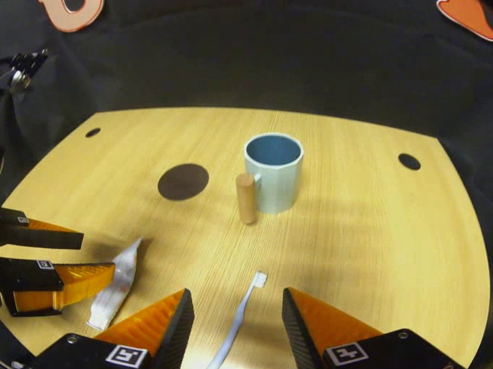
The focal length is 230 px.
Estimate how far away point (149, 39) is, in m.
0.391
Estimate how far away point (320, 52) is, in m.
0.343
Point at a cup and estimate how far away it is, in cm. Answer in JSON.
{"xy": [274, 170], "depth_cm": 25.0}
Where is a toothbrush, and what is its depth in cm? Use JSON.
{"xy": [234, 326], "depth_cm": 21.4}
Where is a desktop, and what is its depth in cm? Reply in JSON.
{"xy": [383, 240], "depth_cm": 26.7}
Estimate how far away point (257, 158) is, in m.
0.306
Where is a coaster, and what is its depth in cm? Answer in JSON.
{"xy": [183, 181], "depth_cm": 37.8}
